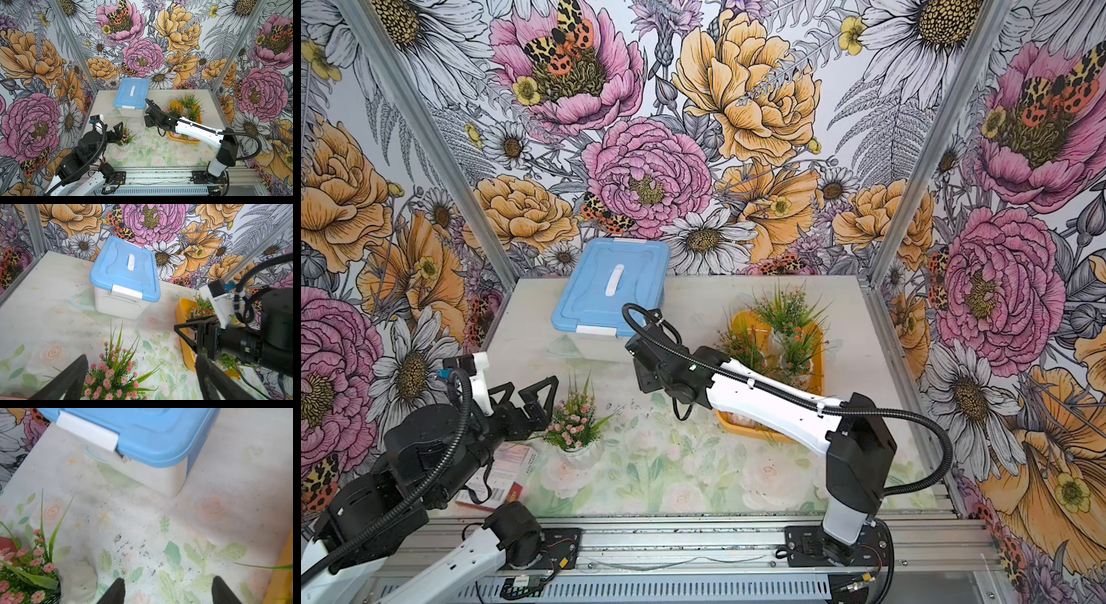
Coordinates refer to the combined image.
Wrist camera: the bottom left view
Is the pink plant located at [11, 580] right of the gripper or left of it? left
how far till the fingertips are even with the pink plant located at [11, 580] 4.4 centimetres
